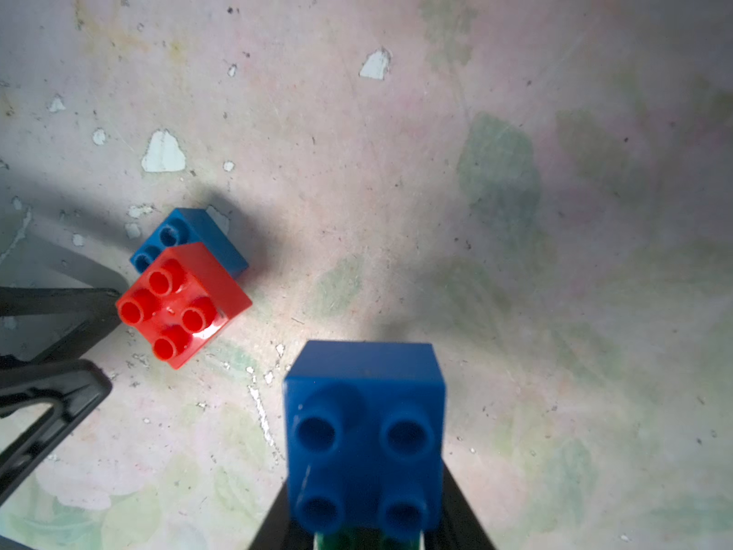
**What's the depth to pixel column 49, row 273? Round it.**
16 cm.

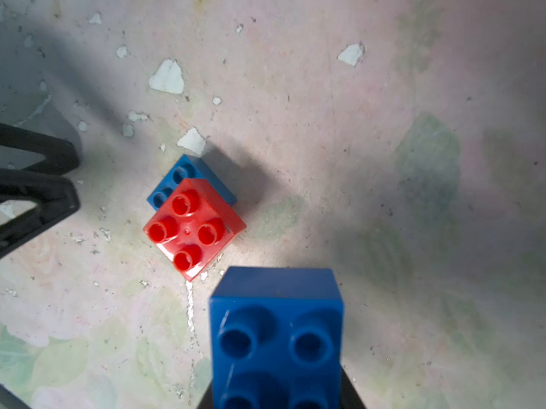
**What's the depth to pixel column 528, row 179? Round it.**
13 cm.

